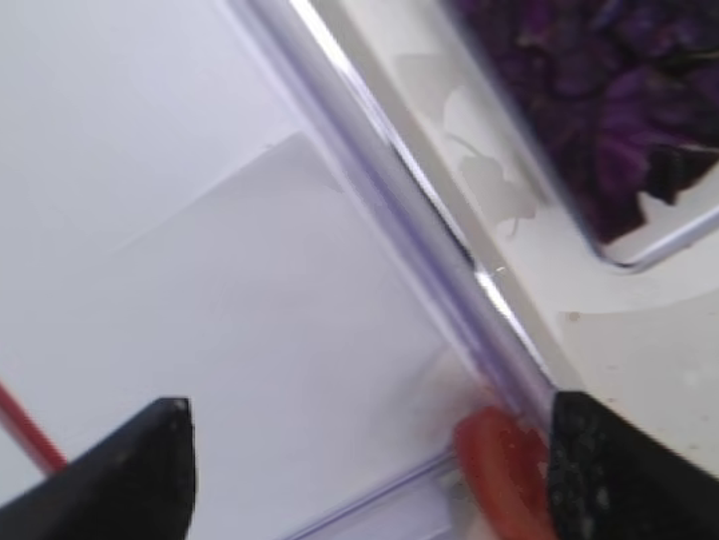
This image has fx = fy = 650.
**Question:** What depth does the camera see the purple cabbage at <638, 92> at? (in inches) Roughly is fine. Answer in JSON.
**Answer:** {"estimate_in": 7}

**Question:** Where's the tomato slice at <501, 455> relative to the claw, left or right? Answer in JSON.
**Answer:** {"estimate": "right"}

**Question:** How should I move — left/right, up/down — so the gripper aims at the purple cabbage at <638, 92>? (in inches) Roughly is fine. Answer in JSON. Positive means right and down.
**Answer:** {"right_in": 3, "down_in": -2}

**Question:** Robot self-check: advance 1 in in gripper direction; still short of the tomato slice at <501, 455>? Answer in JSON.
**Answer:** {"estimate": true}

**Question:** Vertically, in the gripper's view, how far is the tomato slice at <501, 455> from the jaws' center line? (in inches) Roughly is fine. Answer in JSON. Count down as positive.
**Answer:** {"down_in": 2}

